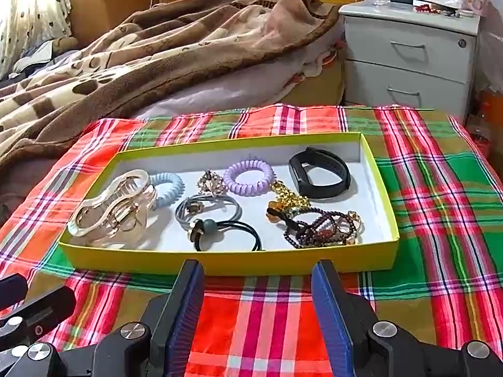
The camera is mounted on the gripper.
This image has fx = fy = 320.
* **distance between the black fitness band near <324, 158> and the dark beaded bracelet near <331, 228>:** 8.8 cm
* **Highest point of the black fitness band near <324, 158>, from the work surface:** 1.8 cm
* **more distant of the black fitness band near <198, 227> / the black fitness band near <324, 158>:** the black fitness band near <324, 158>
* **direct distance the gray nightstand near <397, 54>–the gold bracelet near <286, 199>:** 71.8 cm
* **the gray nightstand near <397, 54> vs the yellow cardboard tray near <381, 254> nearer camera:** the yellow cardboard tray
